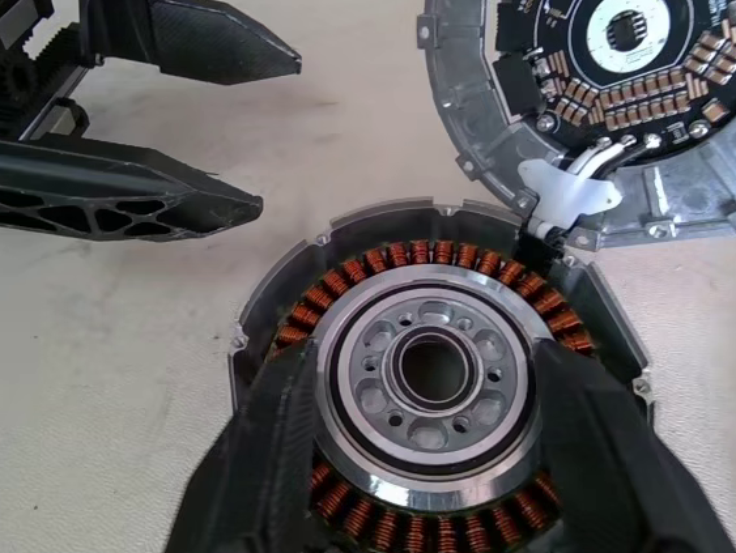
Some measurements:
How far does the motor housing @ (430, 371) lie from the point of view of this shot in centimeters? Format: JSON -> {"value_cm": 9.2}
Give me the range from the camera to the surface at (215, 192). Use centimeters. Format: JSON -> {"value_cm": 12.1}
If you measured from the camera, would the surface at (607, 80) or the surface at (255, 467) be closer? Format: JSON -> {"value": "surface at (255, 467)"}
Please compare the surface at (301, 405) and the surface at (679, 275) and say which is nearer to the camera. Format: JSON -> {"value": "surface at (301, 405)"}
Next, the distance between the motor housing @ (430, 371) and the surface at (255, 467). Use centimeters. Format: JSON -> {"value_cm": 3.8}
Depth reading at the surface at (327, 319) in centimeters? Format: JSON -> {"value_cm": 10.4}
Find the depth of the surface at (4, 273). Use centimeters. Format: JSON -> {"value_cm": 16.7}
